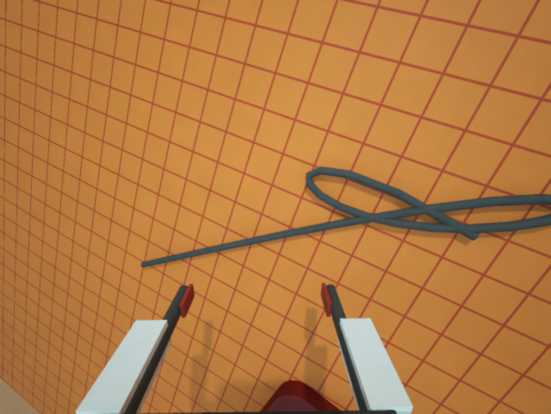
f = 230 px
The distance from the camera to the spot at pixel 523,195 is 14.8cm.
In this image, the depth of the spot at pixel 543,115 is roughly 14.1cm.
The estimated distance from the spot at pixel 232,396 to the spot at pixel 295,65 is 33.9cm.
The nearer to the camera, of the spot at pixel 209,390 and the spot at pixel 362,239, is the spot at pixel 362,239.
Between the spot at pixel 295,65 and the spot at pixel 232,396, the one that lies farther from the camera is the spot at pixel 232,396.
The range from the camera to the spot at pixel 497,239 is 15.9cm.
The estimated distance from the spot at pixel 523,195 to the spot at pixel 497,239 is 3.2cm.
